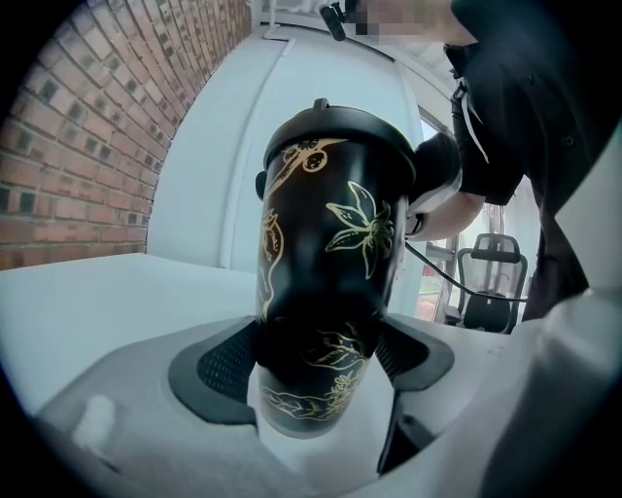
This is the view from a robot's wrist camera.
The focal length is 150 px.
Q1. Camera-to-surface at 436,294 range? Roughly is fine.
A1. ~49 inches

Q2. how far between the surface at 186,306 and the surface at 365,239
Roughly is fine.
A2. ~25 inches

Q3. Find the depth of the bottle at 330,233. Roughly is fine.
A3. ~3 inches

